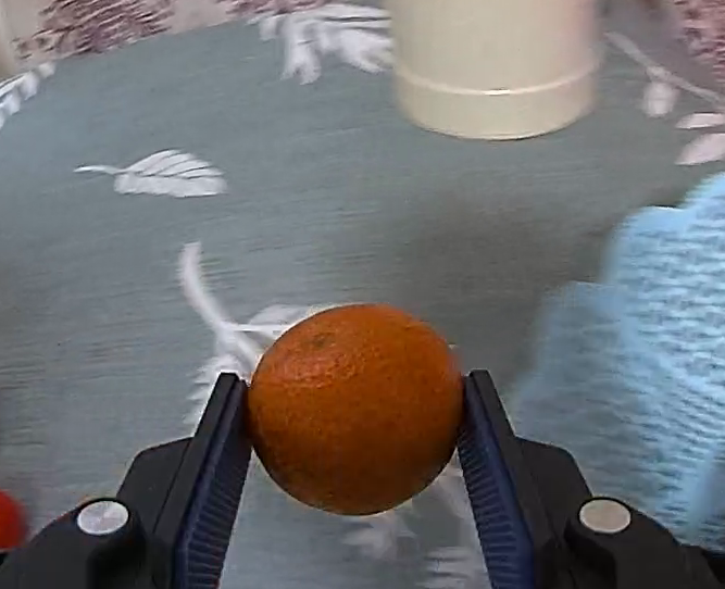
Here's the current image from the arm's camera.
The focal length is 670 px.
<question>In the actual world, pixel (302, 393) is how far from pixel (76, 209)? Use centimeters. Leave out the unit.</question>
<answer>29.1</answer>
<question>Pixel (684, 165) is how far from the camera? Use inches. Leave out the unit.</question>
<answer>11.7</answer>
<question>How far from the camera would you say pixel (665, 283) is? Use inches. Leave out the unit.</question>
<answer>8.1</answer>
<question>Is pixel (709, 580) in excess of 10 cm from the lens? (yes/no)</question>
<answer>no</answer>
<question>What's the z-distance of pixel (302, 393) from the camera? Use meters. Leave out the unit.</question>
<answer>0.110</answer>
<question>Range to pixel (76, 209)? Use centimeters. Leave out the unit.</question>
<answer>35.0</answer>
